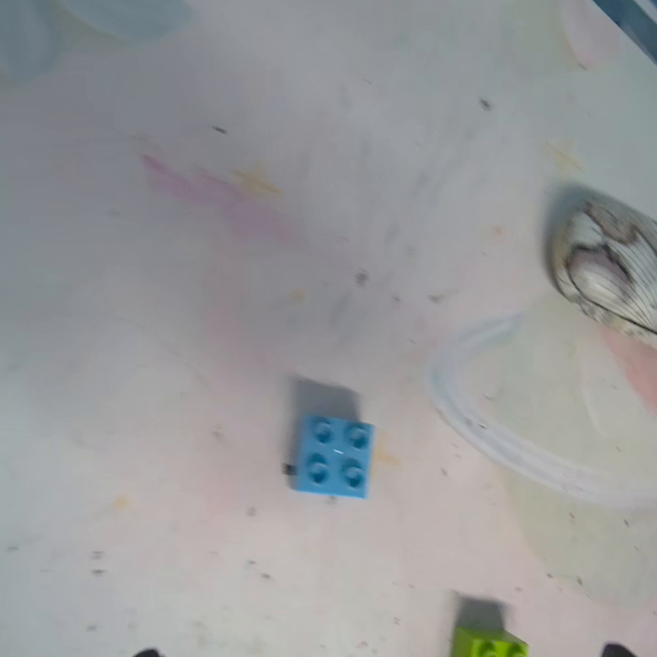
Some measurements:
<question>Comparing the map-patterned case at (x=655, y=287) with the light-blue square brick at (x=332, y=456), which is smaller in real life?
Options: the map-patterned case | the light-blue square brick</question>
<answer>the light-blue square brick</answer>
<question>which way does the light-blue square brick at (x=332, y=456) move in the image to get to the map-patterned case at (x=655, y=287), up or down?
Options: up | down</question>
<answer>up</answer>
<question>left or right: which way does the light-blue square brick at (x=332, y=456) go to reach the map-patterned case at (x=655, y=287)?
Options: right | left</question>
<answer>right</answer>
